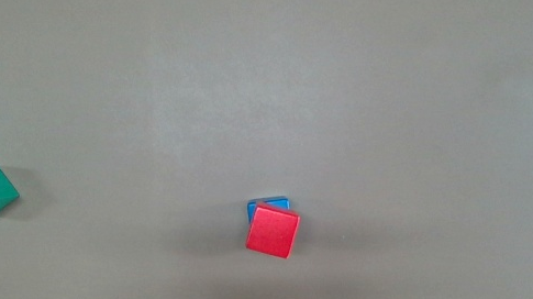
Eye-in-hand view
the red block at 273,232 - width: 49 millimetres
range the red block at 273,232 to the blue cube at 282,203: 55 millimetres
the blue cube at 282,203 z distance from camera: 505 millimetres
